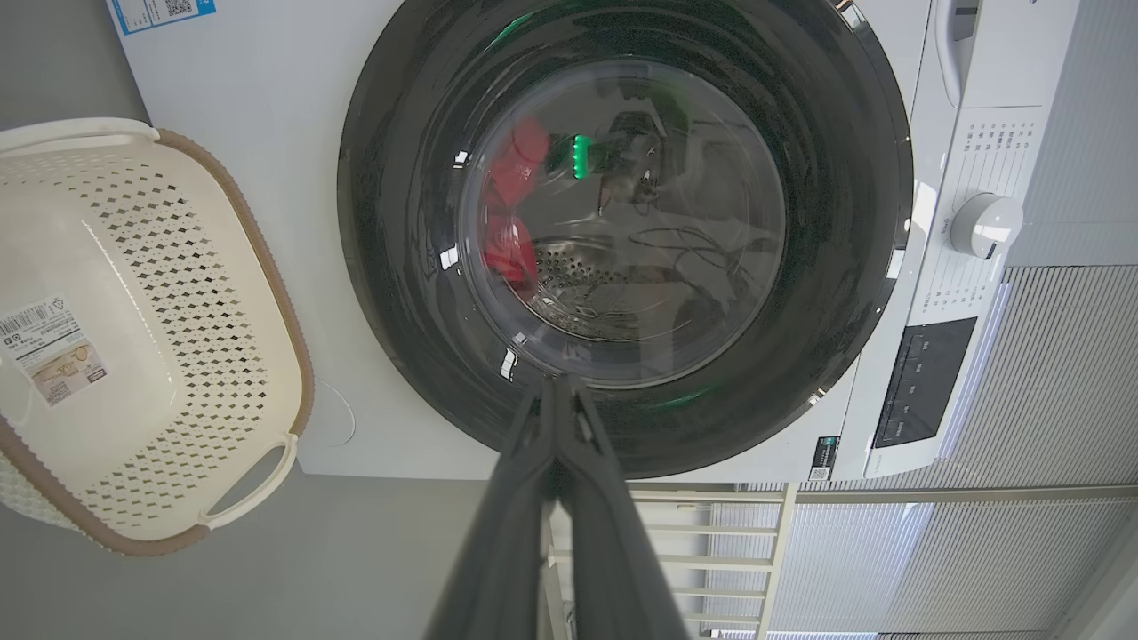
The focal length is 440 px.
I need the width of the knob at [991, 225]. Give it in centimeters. 4.7 cm
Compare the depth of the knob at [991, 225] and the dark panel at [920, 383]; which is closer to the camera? the knob
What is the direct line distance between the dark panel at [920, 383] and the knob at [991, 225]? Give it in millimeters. 156 mm
